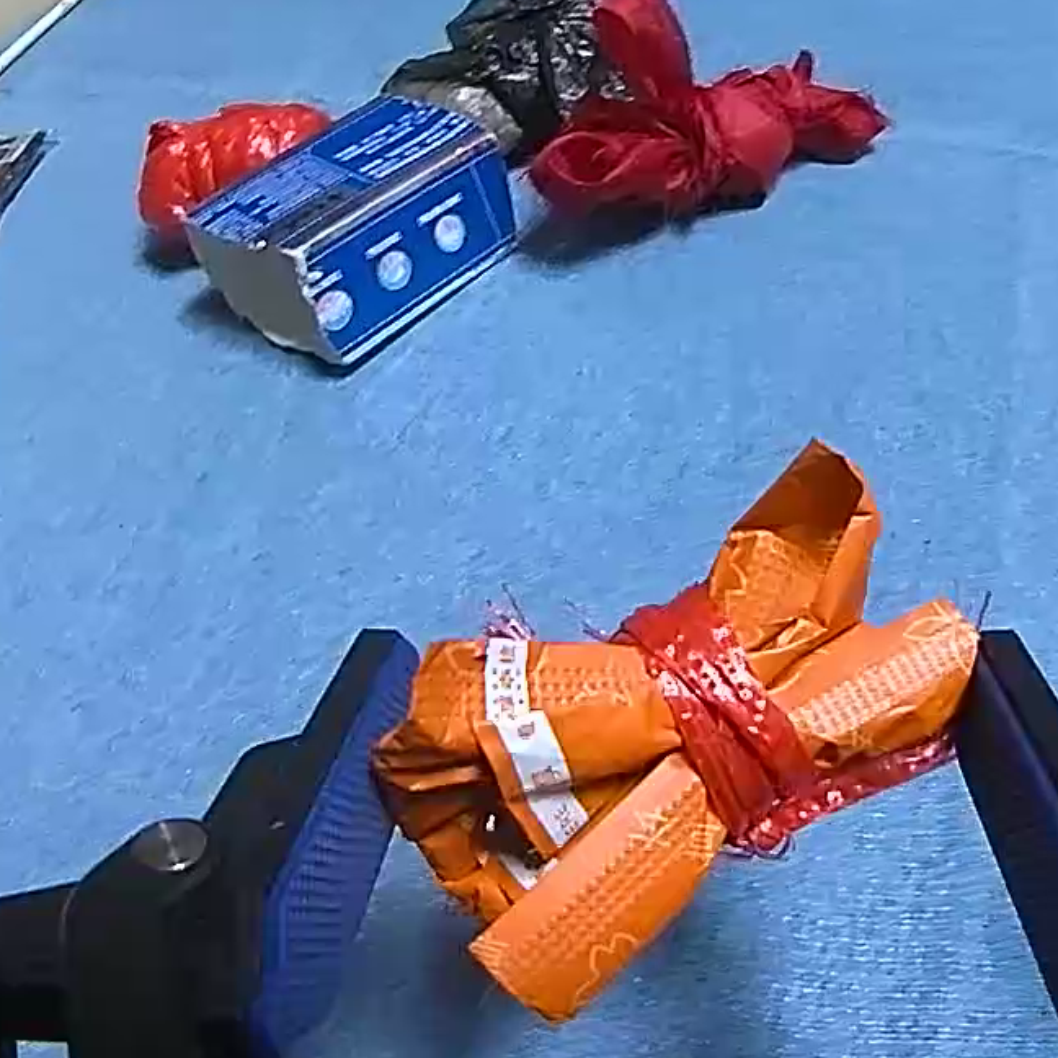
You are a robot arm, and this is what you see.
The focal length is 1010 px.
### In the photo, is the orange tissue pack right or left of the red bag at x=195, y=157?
right

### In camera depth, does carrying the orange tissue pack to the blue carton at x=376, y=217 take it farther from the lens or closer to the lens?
farther

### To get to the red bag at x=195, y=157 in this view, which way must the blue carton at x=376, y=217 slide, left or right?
left

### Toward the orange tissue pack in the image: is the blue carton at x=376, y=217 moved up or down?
down

